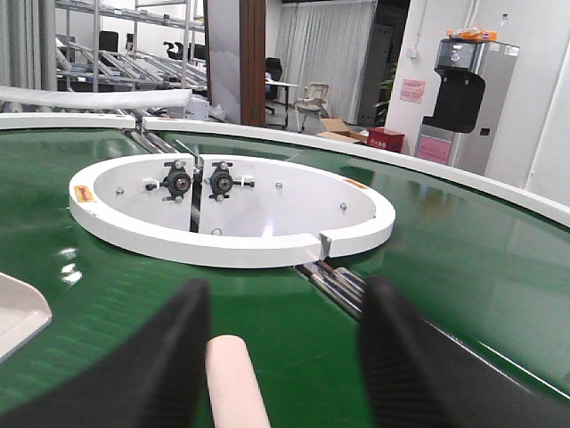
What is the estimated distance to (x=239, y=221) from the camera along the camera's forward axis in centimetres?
118.0

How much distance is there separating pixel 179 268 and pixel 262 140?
1.115m

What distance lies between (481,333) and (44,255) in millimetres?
594

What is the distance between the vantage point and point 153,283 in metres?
0.577

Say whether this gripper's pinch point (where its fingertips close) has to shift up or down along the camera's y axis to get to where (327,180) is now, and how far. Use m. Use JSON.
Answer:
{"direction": "up", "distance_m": 0.080}

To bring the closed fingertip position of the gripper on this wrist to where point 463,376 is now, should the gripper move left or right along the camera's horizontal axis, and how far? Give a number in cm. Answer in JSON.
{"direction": "right", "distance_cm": 2.9}

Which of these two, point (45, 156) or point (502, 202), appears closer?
point (45, 156)

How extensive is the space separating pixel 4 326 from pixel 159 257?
0.215 metres

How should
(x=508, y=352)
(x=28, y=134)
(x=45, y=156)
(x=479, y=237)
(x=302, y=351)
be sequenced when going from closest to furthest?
(x=302, y=351), (x=508, y=352), (x=479, y=237), (x=45, y=156), (x=28, y=134)

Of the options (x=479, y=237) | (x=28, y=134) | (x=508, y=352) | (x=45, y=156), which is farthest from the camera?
(x=28, y=134)

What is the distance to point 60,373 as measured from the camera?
410mm

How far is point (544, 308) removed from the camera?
2.203 ft

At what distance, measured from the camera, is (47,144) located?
1167 millimetres

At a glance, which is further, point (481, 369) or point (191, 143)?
point (191, 143)

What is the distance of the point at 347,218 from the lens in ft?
3.428

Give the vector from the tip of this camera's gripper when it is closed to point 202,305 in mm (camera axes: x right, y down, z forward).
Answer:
(-21, -3, -8)

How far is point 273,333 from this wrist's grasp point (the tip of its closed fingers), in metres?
0.412

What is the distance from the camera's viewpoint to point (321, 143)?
65.92 inches

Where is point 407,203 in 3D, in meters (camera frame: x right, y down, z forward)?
(0.305, 0.009, 1.118)

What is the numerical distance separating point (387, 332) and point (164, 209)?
1.021 metres

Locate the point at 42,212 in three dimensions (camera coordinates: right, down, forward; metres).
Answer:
(-0.408, 0.021, 0.744)

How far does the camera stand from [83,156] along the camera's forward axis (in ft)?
3.643

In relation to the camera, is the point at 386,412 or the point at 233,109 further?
the point at 233,109

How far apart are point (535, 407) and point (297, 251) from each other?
0.603 m

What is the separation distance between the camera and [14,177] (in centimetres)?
89.2

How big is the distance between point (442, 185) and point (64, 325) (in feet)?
3.776

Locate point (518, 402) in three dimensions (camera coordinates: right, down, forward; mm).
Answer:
(34, 30, 65)
